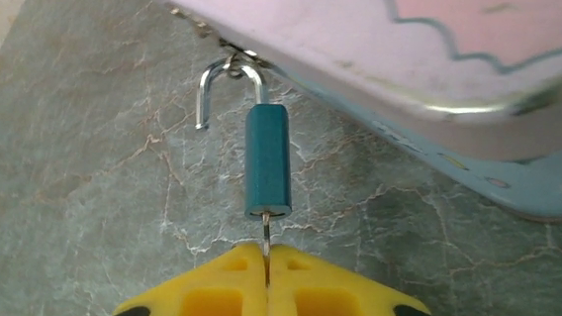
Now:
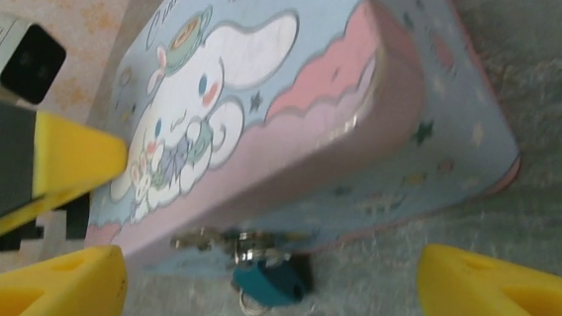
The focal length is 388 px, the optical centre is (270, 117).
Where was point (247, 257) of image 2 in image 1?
moved
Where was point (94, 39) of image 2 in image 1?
out of view
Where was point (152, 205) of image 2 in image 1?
moved
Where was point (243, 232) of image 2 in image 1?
moved
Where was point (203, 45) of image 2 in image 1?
out of view
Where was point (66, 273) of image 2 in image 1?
on the gripper
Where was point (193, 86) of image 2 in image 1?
out of view
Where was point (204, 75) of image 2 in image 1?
out of view
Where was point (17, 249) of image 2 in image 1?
out of view
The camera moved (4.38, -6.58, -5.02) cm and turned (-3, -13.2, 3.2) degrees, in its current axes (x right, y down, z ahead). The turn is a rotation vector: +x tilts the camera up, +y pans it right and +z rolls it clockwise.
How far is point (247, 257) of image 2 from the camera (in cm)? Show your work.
Match in image 1: it moved, so can't triangulate
Depth by eye ≈ 13.3 cm
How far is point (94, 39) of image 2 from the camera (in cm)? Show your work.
Match in image 1: out of view, so can't triangulate
Depth by eye ≈ 68.9 cm
